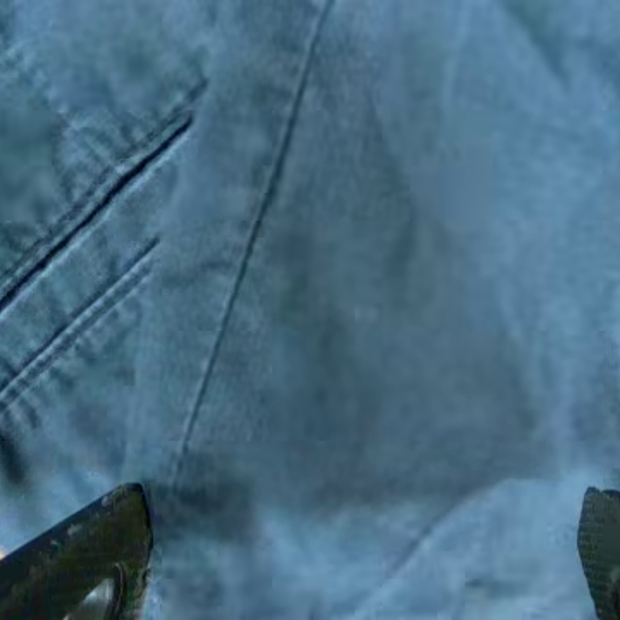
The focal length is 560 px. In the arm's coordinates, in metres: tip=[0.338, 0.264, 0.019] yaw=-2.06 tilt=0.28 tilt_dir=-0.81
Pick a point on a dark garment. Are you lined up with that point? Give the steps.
Dark garment: pixel (372, 269)
Spot straight below the gripper: (367, 461)
Gap right in the image ≈ 0.001 m
Gap up in the image ≈ 0.039 m
Image right, in the arm's axes = (cos(yaw), sin(yaw)) = (cos(-2.06), sin(-2.06)) = (-0.470, -0.883)
Image up, in the arm's axes = (-sin(yaw), cos(yaw)) = (0.883, -0.470)
Move = gap right × image right + gap up × image up = 0.001 × (-0.470, -0.883) + 0.039 × (0.883, -0.470) = (0.034, -0.019) m
Goal = tip + move = (0.338, 0.264) + (0.034, -0.019) = (0.372, 0.245) m
Length of the move = √(0.034² + (-0.019)²) = 0.039 m
Lined up (within 0.02 m)? 0.039 ≥ 0.02, so no
